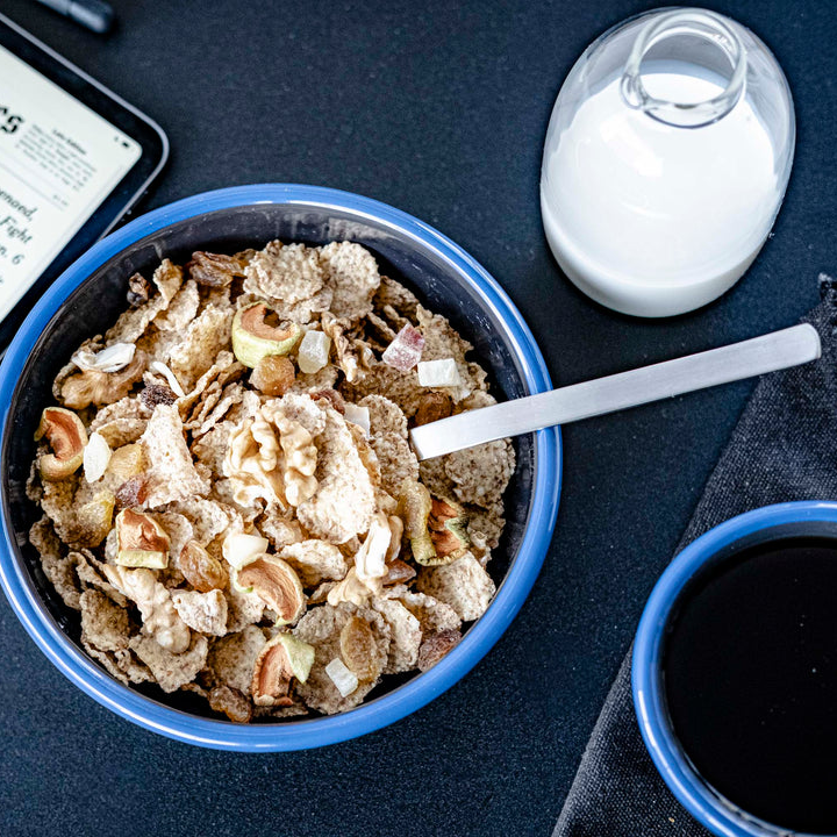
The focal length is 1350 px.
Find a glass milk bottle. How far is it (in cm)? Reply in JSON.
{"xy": [667, 162], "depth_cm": 34.0}
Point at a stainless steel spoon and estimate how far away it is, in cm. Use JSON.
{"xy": [617, 392], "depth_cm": 34.6}
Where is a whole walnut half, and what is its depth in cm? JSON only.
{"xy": [271, 460], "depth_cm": 33.8}
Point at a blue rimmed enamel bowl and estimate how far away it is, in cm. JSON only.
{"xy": [105, 305], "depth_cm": 37.6}
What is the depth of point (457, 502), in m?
0.360
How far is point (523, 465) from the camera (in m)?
0.361
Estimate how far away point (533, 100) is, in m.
0.402
